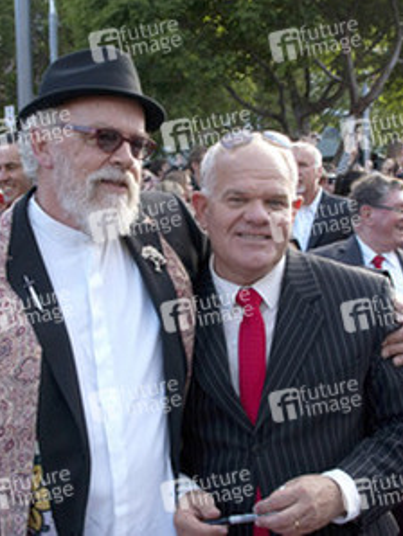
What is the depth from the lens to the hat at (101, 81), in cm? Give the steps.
Opposite edges: (22, 107), (165, 119)
Real span across the view ≈ 25.6 cm
Apparent span = sqrt((165 - 22)^2 + (119 - 107)^2) = 144 px
Focal length ≈ 940 px
Depth = focal length * real span / apparent span = 940 * 25.6 / 144 = 167.1 cm
